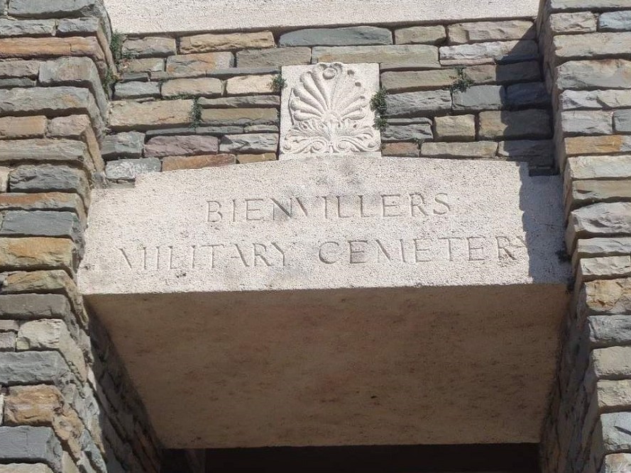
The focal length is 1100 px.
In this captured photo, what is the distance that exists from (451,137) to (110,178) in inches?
58.4

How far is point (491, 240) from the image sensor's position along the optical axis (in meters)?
4.30

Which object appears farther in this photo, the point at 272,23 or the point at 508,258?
the point at 272,23

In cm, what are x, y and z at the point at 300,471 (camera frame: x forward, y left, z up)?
(620, 8, -133)

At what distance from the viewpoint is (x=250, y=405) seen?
5.05m

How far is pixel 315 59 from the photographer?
5063mm

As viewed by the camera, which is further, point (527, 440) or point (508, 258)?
point (527, 440)

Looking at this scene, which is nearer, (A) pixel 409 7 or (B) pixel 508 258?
(B) pixel 508 258

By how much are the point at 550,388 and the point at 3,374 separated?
7.68 ft

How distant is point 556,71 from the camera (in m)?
4.60

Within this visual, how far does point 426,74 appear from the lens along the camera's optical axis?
4948 millimetres

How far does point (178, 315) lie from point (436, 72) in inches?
63.8

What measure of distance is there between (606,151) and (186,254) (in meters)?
1.71

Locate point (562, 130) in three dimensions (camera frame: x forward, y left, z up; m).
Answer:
(4.42, -0.99, 0.43)

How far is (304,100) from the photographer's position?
16.1 ft

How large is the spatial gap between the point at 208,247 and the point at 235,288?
0.24 m

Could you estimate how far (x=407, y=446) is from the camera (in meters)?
6.15

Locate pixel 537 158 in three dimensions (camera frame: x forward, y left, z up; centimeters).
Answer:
(465, -94, 33)

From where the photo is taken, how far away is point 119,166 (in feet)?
15.6

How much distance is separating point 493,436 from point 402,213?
1.39m

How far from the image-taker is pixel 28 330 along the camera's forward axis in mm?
4014
